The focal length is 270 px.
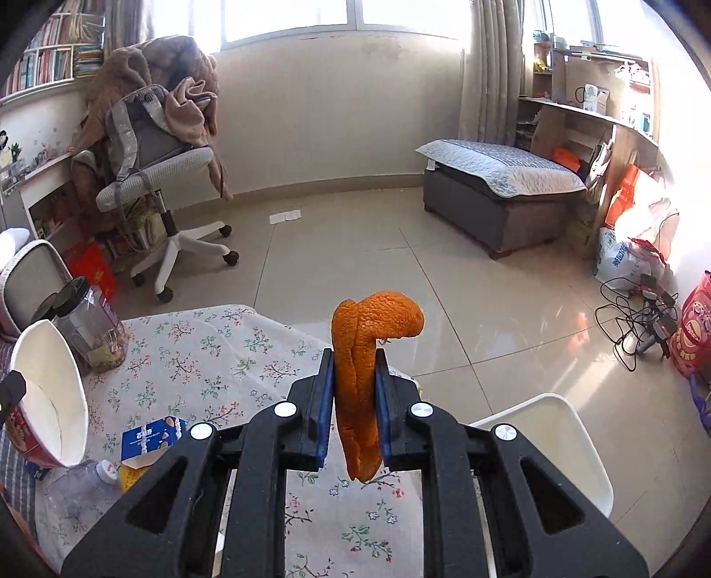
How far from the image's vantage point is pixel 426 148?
3.864 ft

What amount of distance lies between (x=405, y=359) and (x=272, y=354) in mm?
382

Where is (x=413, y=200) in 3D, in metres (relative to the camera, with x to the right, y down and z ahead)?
(0.329, -0.510, 1.481)

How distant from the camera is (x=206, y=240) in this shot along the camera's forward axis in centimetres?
122.1

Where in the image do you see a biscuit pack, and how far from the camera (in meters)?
(151, 438), 0.230 meters

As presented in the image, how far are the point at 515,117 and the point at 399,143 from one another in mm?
764

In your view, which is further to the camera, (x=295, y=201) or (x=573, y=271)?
(x=295, y=201)

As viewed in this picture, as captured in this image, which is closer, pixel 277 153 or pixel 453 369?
pixel 453 369

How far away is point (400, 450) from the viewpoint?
0.064 m

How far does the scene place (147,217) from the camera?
1261mm

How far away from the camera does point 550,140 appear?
1.145 m

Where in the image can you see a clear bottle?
(80, 489)

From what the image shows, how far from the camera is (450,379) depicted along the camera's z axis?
0.613 meters

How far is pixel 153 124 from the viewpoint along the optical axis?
0.673m

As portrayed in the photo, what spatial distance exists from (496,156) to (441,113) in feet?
2.603

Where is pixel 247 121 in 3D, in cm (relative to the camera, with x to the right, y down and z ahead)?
(-63.8, -100.3, 130.9)

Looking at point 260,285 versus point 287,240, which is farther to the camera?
point 287,240

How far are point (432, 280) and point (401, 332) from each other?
83.7 centimetres

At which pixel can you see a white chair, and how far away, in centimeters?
(547, 436), 28.6 centimeters

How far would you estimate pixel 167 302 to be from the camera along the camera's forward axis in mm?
899

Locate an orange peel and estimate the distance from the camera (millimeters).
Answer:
[362, 383], 102 millimeters
